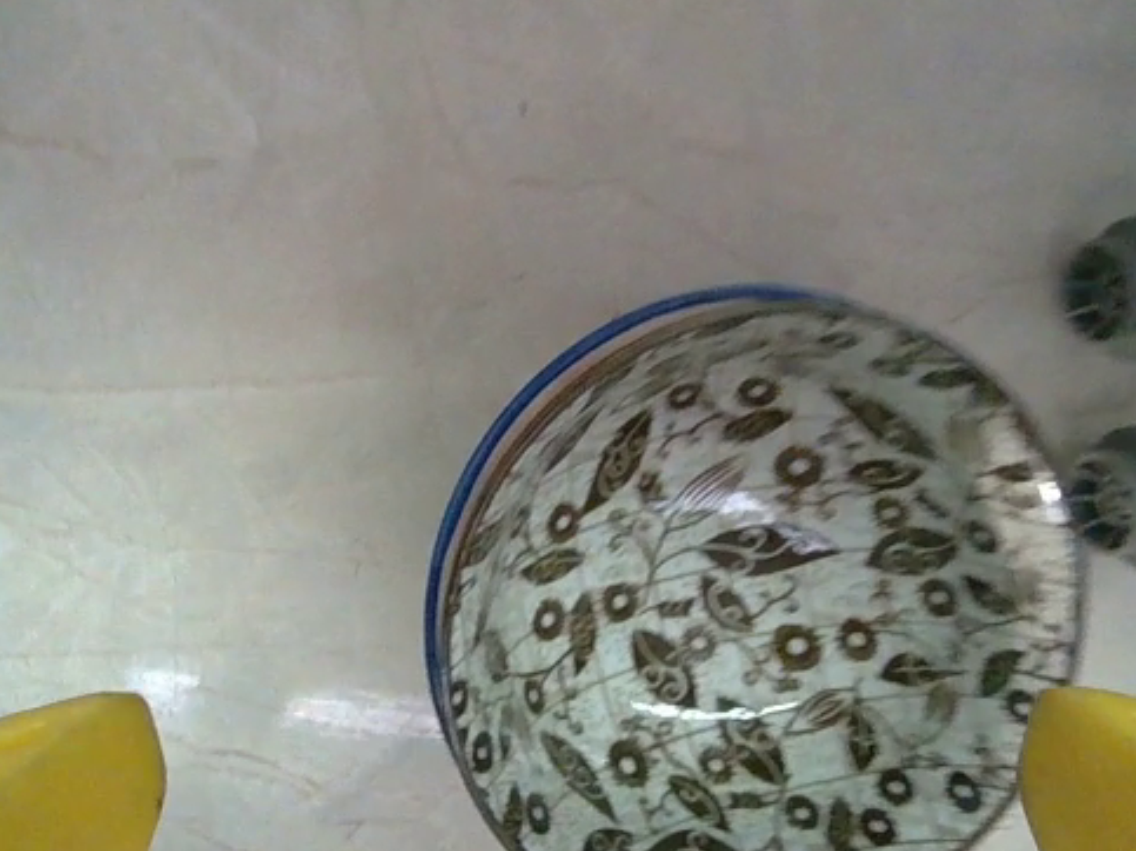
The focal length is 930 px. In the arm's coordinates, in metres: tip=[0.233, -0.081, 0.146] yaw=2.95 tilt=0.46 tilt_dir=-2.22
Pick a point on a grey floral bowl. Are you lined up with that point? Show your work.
Grey floral bowl: pixel (760, 612)
Spot straight below the gripper: (494, 562)
Offset right in the picture: about 0.063 m
Offset up in the picture: about -0.020 m
Picture right, in the arm's axes = (cos(yaw), sin(yaw)) = (cos(2.95), sin(2.95)) = (-0.982, 0.190)
Picture up, in the arm's axes = (-sin(yaw), cos(yaw)) = (-0.190, -0.982)
Move = offset right * picture right + offset up * picture up = 0.063 * (-0.982, 0.190) + (-0.020) * (-0.190, -0.982) = (-0.058, 0.032) m
Goal = tip + move = (0.233, -0.081) + (-0.058, 0.032) = (0.175, -0.049) m
Length of the move = sqrt((-0.058)^2 + 0.032^2) = 0.066 m
Lined up (within 0.02 m)? 0.066 >= 0.02, so no
